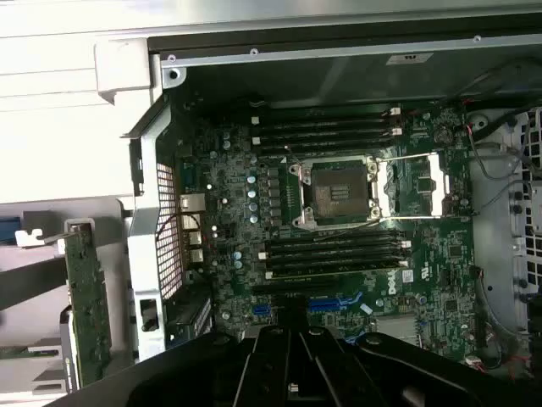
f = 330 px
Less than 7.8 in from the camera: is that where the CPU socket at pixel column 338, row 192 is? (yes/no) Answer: no
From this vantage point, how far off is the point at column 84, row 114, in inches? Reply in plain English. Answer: It's about 14.3 in away.
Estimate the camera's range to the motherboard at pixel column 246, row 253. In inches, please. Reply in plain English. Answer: 13.8 in, roughly.
